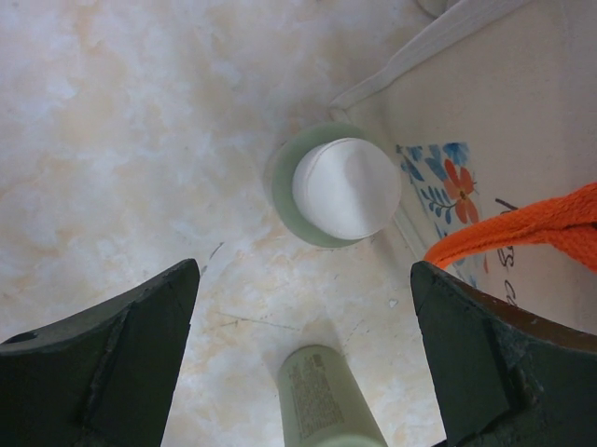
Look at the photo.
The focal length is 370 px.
end effector to the sage-green bottle at (345, 186) axial ... 3.8 cm.
lateral gap to the sage-green bottle at (345, 186) ... Right: 1.8 cm.
